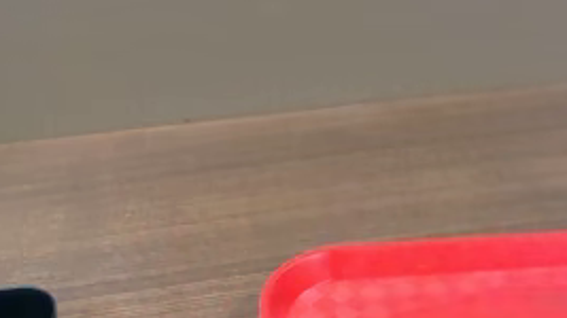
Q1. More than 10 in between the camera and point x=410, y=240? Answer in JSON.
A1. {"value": true}

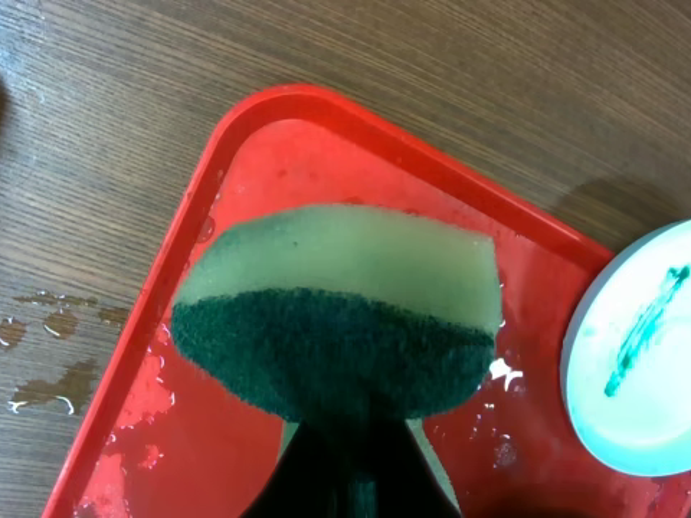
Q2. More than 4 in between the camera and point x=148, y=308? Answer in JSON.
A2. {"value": true}

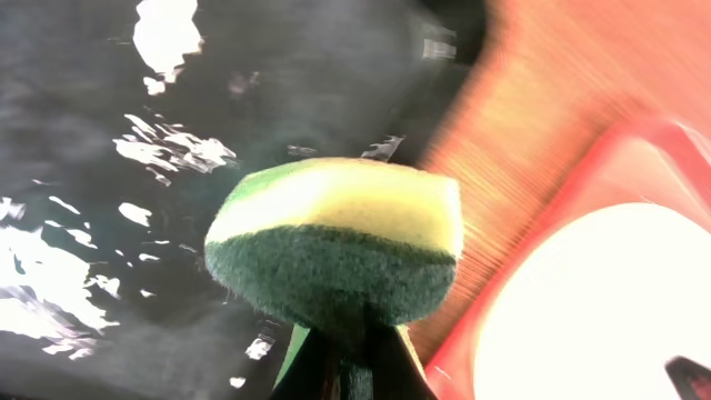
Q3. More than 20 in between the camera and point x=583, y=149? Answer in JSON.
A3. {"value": false}

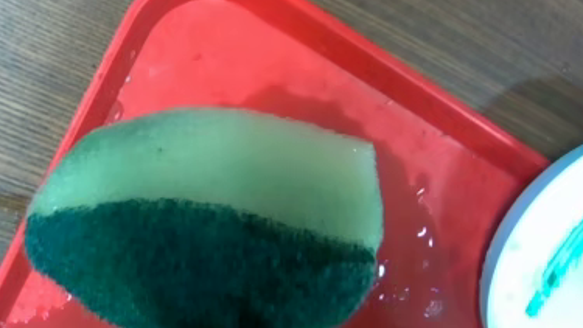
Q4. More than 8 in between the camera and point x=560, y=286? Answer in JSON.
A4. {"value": true}

